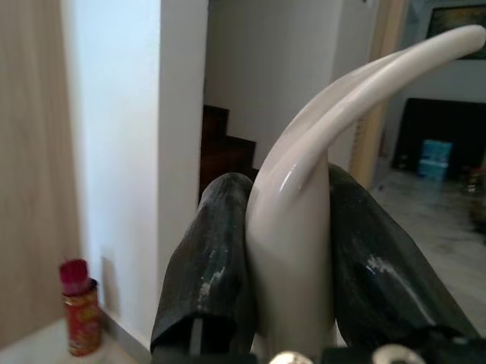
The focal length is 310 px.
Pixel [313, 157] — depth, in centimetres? about 6.1 cm
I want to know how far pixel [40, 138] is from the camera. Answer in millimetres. about 919 mm
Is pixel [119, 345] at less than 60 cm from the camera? no
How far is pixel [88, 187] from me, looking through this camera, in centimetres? about 95.0 cm
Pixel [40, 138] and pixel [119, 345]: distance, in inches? about 27.9 in
